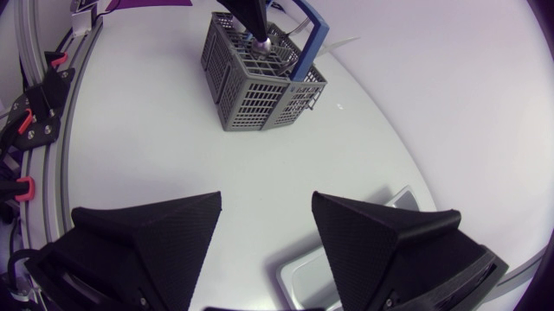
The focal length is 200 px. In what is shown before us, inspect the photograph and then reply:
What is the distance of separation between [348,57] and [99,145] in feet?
2.866

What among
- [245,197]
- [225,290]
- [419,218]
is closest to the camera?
[419,218]

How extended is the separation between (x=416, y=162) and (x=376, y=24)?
561 mm

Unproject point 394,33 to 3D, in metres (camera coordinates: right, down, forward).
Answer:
(0.472, -0.424, 0.541)

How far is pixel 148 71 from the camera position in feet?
1.040

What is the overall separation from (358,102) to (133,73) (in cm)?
63.8

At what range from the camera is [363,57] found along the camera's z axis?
2.231 ft

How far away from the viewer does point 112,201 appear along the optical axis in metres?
0.180

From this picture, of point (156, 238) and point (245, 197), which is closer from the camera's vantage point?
point (156, 238)

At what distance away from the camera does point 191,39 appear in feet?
1.419

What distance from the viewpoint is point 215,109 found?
332mm

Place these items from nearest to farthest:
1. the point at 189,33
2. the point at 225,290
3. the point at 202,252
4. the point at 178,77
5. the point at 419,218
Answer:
1. the point at 419,218
2. the point at 202,252
3. the point at 225,290
4. the point at 178,77
5. the point at 189,33

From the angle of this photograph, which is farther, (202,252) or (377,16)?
(377,16)

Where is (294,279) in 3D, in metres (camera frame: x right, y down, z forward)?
(0.034, 0.180, 0.219)

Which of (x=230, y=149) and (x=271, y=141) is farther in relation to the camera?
(x=271, y=141)

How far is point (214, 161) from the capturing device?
0.906 ft

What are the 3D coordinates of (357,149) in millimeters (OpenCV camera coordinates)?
(215, 8, 443)

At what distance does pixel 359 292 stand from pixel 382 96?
76.8 centimetres

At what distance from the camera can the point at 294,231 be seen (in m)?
0.263

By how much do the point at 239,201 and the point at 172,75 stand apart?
10.69 inches

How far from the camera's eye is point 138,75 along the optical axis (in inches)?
11.81

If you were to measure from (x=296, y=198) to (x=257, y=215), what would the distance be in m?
0.073

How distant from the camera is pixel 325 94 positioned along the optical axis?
52.4 centimetres
